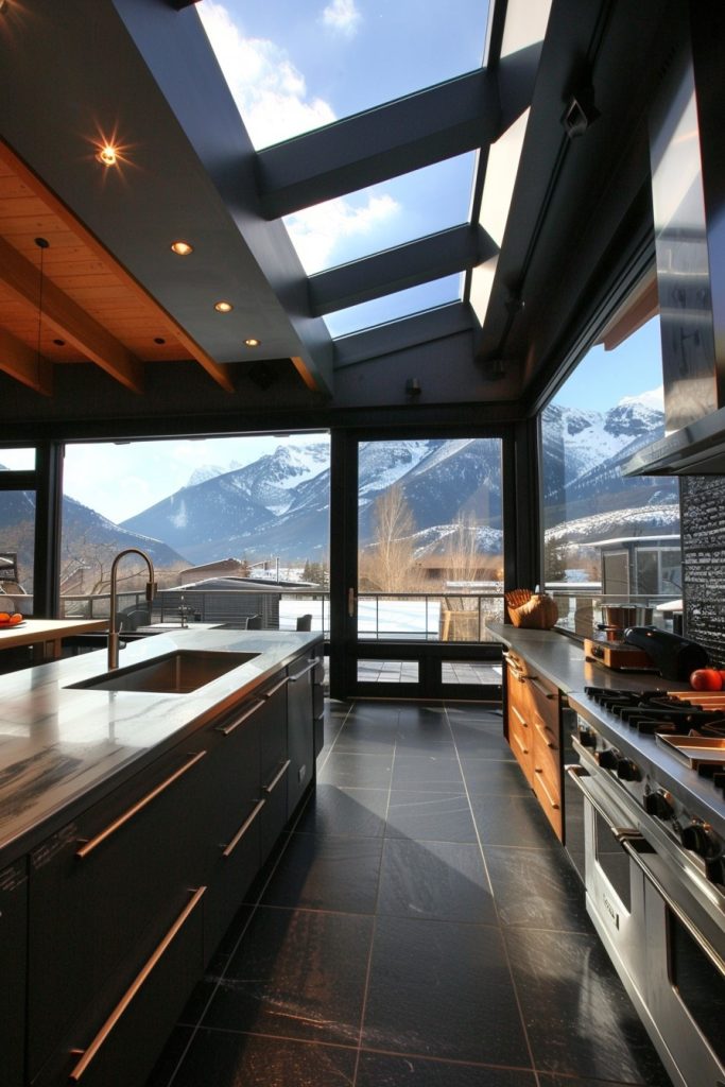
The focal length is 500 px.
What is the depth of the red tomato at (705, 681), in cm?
147.0
